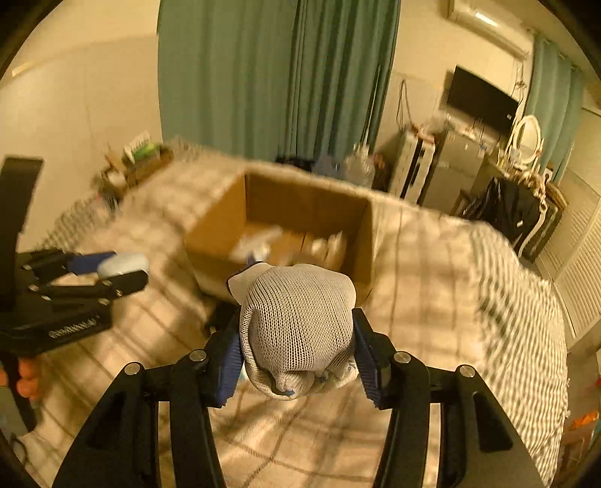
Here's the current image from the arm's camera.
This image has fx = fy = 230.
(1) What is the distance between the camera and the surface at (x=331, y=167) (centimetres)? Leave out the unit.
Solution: 190
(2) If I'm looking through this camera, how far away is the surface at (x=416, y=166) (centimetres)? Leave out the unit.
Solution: 162
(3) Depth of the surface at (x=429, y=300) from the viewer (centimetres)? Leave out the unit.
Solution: 30
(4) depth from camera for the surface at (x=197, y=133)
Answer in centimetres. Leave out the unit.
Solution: 104
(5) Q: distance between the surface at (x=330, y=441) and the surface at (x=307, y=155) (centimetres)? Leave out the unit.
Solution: 251
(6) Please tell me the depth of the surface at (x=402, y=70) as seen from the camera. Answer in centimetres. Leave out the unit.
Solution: 146
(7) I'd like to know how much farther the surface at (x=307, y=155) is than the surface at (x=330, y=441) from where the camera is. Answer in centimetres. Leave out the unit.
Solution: 221
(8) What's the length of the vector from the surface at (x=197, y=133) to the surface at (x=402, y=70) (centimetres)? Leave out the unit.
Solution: 184
